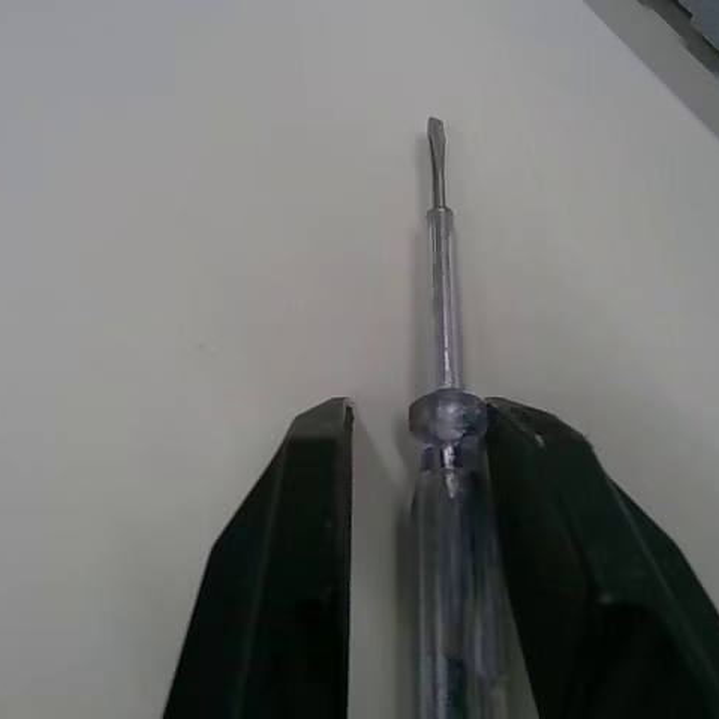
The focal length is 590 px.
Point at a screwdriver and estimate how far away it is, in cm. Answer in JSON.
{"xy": [462, 667], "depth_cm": 7.9}
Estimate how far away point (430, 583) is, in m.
0.085
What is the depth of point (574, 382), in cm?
10.3
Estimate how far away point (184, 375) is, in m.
0.105
